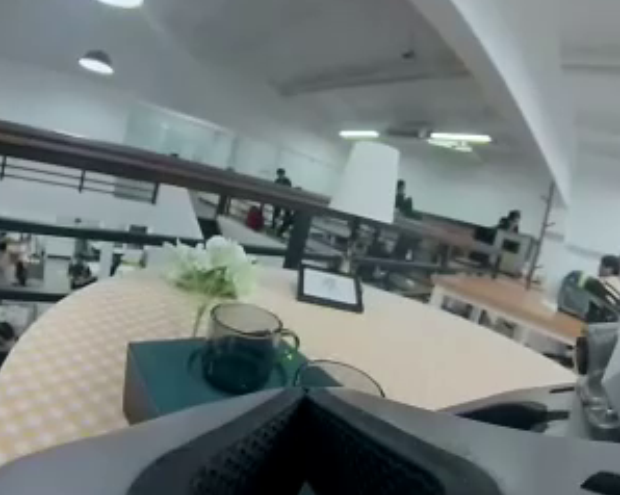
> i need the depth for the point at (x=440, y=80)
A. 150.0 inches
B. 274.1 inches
A. 150.0 inches
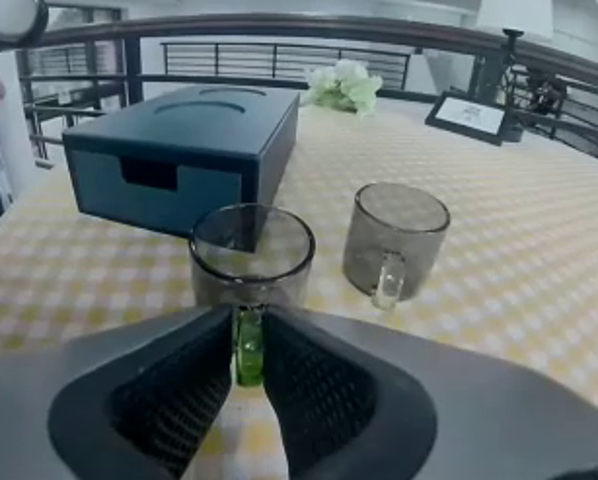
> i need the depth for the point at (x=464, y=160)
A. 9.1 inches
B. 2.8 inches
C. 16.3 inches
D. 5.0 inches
C. 16.3 inches
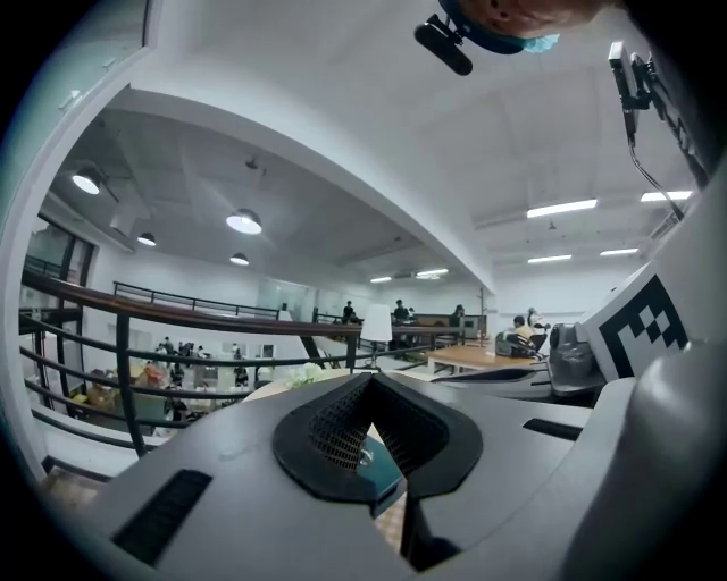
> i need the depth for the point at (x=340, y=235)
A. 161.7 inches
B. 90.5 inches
A. 161.7 inches
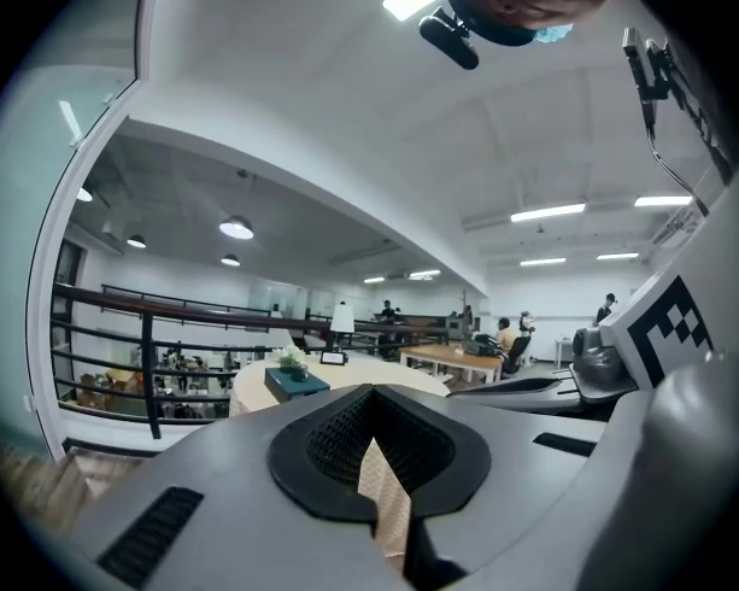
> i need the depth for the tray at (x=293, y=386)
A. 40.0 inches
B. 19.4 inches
B. 19.4 inches
